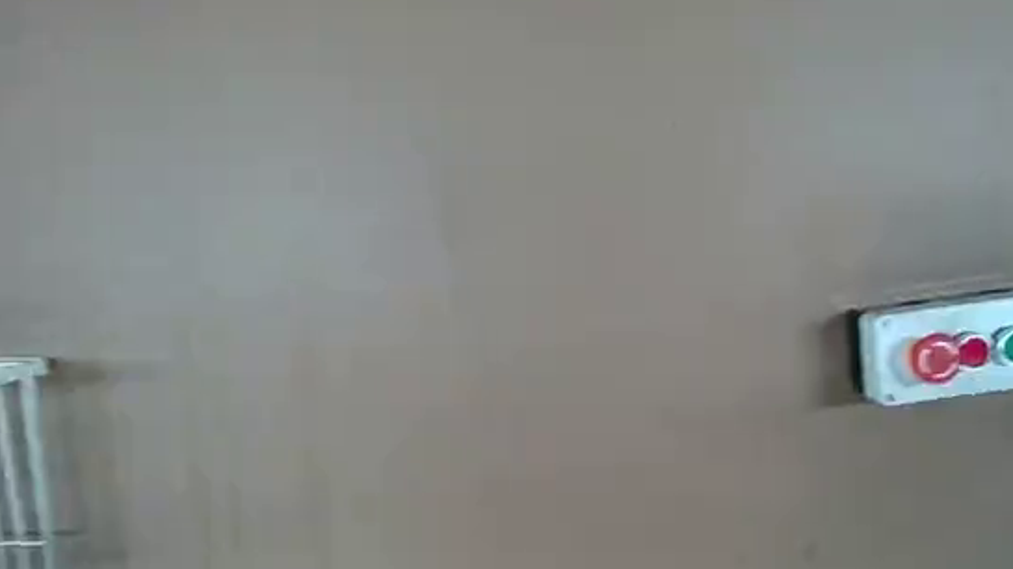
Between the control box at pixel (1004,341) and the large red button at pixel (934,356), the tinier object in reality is the large red button.
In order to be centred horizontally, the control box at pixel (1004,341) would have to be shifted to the left.
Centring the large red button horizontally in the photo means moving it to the left.
